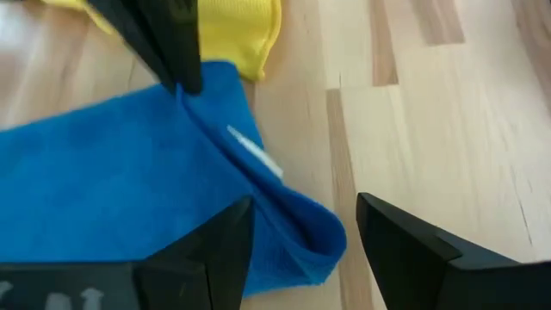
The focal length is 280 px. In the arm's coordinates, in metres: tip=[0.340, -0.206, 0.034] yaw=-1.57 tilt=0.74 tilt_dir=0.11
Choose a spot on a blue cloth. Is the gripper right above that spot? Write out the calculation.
Blue cloth: at (123, 170)
Where the gripper would land: (304, 219)
Gap right in the image ≈ -0.109 m
Gap up in the image ≈ 0.033 m
Image right, in the arm's axes = (cos(yaw), sin(yaw)) = (cos(-1.57), sin(-1.57)) = (0.001, -1.000)
Image up, in the arm's axes = (-sin(yaw), cos(yaw)) = (1.000, 0.001)
Move = gap right × image right + gap up × image up = -0.109 × (0.001, -1.000) + 0.033 × (1.000, 0.001) = (0.033, 0.109) m
Goal = tip + move = (0.340, -0.206) + (0.033, 0.109) = (0.373, -0.097) m
Distance to move = √(0.033² + 0.109²) = 0.114 m
Lined up (within 0.02 m)? 0.114 ≥ 0.02, so no
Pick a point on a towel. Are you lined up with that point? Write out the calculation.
Towel: at (239, 22)
Where the gripper would land: (304, 219)
Gap right in the image ≈ -0.037 m
Gap up in the image ≈ 0.125 m
Image right, in the arm's axes = (cos(yaw), sin(yaw)) = (cos(-1.57), sin(-1.57)) = (0.001, -1.000)
Image up, in the arm's axes = (-sin(yaw), cos(yaw)) = (1.000, 0.001)
Move = gap right × image right + gap up × image up = -0.037 × (0.001, -1.000) + 0.125 × (1.000, 0.001) = (0.125, 0.037) m
Goal = tip + move = (0.340, -0.206) + (0.125, 0.037) = (0.465, -0.169) m
Distance to move = √(0.125² + 0.037²) = 0.130 m
Lined up (within 0.02 m)? 0.130 ≥ 0.02, so no
